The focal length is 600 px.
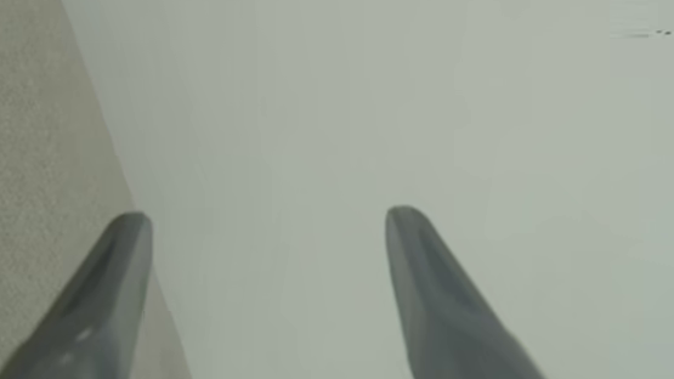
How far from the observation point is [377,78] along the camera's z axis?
0.621 m

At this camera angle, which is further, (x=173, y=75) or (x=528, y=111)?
(x=528, y=111)

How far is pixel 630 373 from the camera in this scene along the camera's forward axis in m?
0.962

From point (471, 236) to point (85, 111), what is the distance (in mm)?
525

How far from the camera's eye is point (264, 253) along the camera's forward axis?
744mm

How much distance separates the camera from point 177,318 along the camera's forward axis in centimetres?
79.7

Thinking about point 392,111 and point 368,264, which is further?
point 368,264

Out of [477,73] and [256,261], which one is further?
[256,261]

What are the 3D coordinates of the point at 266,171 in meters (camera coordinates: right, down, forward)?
(-0.081, -0.019, 0.672)

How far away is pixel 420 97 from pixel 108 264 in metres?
0.571

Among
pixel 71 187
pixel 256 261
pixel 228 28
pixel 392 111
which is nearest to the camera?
pixel 71 187

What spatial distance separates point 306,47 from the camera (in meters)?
0.592

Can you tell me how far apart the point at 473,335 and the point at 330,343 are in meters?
0.805

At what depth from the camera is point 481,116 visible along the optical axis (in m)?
0.661

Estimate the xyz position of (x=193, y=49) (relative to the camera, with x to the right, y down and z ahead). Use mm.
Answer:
(-141, -138, 579)

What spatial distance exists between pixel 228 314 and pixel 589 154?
1.613 ft

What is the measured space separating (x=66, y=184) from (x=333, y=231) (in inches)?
17.37

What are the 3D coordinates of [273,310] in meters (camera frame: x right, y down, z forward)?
(-0.087, 0.164, 0.808)

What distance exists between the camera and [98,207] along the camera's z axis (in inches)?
14.38

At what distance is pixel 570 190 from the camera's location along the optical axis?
734 millimetres

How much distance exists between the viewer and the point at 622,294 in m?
0.851

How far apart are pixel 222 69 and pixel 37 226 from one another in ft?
1.120

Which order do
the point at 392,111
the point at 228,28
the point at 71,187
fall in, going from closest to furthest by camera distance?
the point at 71,187, the point at 228,28, the point at 392,111
